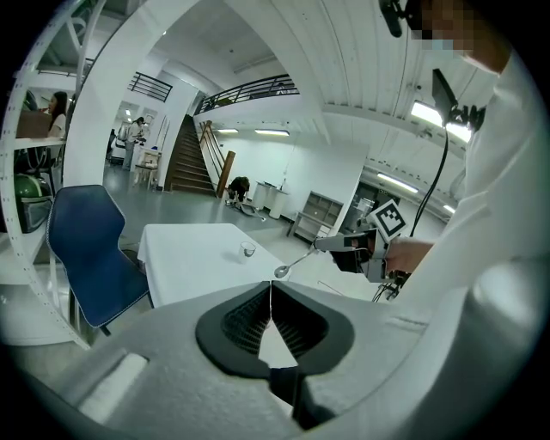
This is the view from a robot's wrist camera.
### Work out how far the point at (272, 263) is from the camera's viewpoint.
0.74 m

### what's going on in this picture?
a fisheye view over a black gripper shows a white table with a small clear cup on it, a blue chair, a person in white holding a device on the right, and a big room with stairs and a few people in the background.

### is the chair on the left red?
no, it's blue

